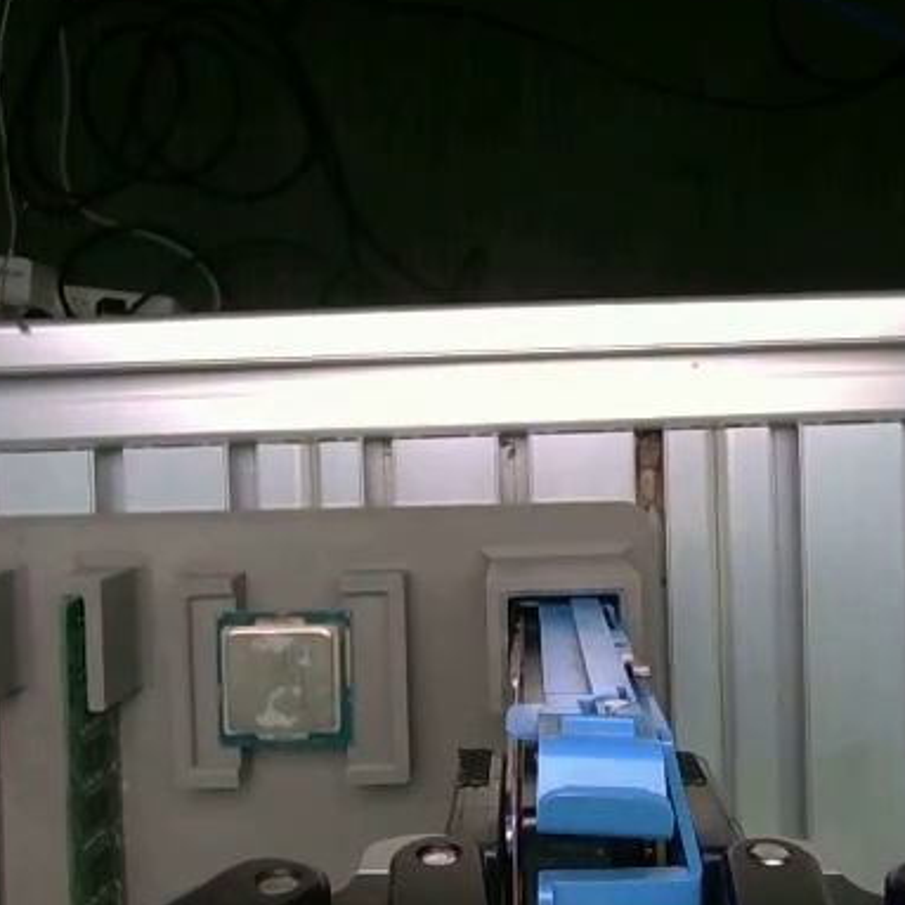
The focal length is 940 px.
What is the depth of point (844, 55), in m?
1.111
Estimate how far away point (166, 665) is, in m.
0.264
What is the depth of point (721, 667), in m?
0.278
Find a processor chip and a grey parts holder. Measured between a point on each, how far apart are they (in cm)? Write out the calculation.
Processor chip: at (284, 684), depth: about 25.5 cm
Grey parts holder: at (421, 577), depth: about 26.6 cm
Difference in the image plane: about 4.5 cm
Depth difference = 26.6 - 25.5 = 1.1 cm
Straight-line distance = sqrt(difference in the image plane^2 + depth difference^2) = sqrt(4.5^2 + 1.1^2) = 4.6 cm
